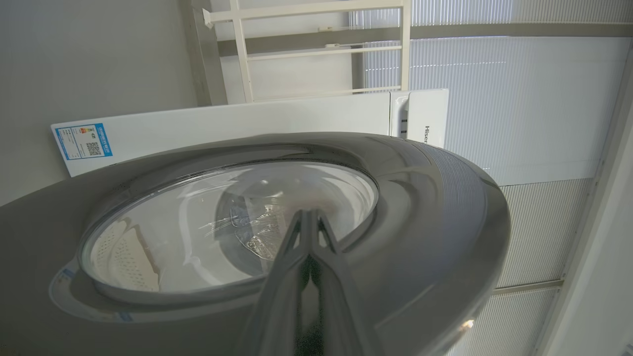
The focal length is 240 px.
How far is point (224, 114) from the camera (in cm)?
45.3
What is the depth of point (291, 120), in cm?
45.1
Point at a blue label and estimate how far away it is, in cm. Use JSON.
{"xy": [83, 141], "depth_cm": 47.7}
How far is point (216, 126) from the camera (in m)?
0.461
